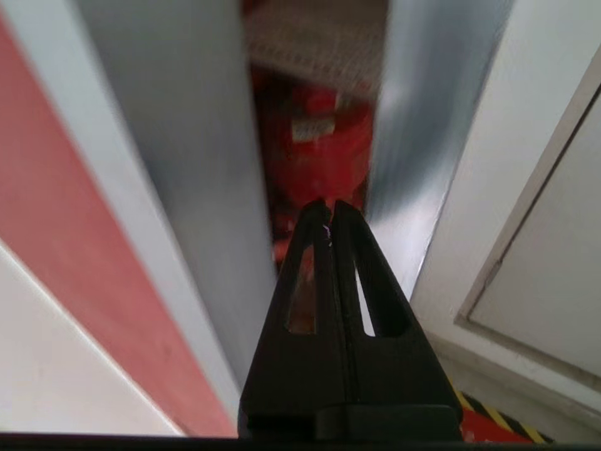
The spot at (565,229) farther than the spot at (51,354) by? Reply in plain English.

54.4 cm more distance.

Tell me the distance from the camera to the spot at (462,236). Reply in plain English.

It's roughly 100.0 cm from the lens.

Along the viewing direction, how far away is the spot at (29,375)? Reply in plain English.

The spot at (29,375) sits about 31.5 cm away.

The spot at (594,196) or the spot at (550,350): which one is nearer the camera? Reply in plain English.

the spot at (594,196)

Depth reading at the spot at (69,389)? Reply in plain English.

It's about 35.7 cm away.

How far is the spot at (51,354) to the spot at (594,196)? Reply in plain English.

My estimate is 91.2 cm.

